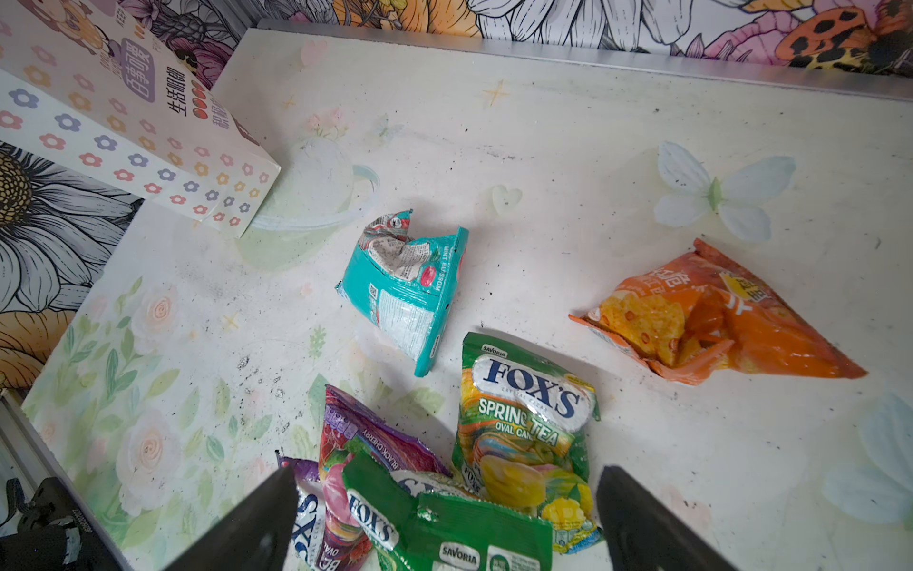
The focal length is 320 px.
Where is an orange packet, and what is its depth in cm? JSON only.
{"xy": [695, 318], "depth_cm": 20.2}
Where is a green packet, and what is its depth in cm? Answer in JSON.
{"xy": [435, 530], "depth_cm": 18.2}
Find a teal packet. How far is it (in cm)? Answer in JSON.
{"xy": [397, 284], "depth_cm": 28.7}
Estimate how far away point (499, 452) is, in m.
0.24
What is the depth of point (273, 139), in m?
0.48
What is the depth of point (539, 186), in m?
0.34
